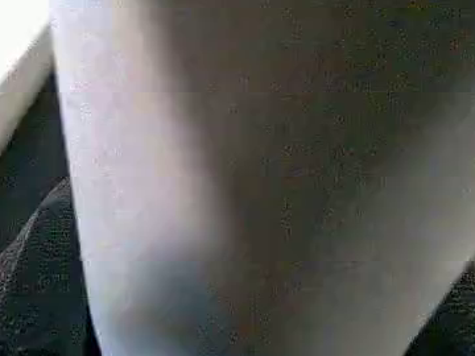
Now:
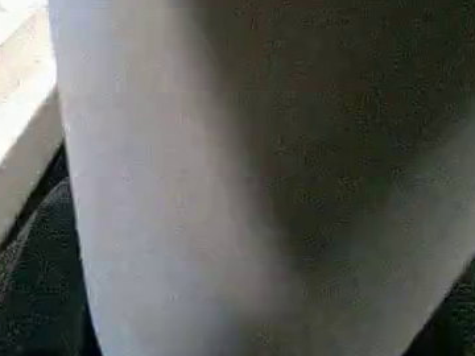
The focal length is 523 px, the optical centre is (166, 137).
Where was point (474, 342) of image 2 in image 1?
on the gripper
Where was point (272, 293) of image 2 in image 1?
out of view
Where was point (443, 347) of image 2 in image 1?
on the gripper
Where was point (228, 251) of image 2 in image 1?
out of view
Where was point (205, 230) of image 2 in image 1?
out of view
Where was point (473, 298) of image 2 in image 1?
on the gripper
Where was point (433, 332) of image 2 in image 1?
on the gripper
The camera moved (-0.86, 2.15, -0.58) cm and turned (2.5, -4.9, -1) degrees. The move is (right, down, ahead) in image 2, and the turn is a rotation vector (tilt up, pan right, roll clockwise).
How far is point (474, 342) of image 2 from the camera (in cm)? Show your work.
In image 1: it moves with the camera, so can't triangulate
Estimated depth ≈ 6.7 cm
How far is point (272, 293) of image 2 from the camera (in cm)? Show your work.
In image 1: out of view, so can't triangulate
Estimated depth ≈ 5.3 cm
